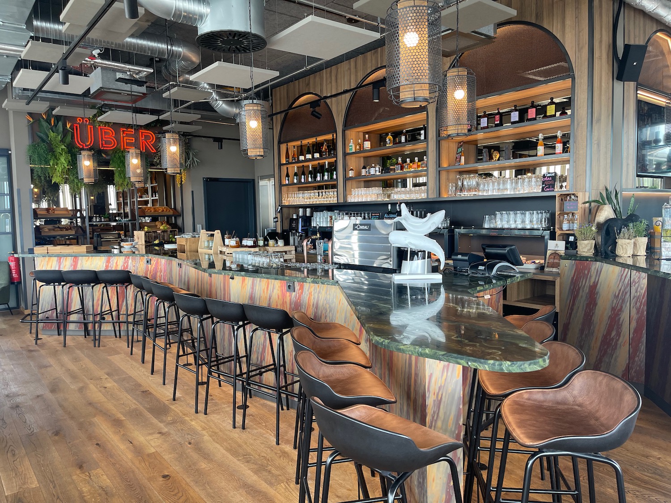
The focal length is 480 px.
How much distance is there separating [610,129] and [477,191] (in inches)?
58.1

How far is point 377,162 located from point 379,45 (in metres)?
1.74

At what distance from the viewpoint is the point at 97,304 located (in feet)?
20.6

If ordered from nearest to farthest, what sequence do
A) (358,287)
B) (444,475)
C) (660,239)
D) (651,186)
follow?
(444,475) → (358,287) → (660,239) → (651,186)

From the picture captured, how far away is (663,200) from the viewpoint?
5520 millimetres

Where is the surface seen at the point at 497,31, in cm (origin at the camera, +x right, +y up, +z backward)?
(180, 244, -529)

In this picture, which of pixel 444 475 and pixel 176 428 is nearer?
pixel 444 475

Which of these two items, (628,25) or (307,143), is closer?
(628,25)

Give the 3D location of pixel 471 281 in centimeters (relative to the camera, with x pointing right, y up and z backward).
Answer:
(89, -19, -311)

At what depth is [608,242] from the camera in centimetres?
417

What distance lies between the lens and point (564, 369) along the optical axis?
2.01 metres

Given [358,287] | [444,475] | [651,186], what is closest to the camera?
[444,475]

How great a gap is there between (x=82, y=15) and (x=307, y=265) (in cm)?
294

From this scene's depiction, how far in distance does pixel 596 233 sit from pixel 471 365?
11.5 ft

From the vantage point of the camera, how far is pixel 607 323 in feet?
12.8

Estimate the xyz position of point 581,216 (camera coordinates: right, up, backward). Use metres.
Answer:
(2.35, 0.34, -4.56)

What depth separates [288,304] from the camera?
3.76m

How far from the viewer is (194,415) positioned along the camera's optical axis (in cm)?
366

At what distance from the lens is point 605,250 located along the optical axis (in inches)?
164

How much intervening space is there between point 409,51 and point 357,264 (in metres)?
1.94

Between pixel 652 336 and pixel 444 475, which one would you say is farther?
pixel 652 336

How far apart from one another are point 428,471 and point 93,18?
14.6ft

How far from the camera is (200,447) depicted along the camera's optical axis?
3.13 m
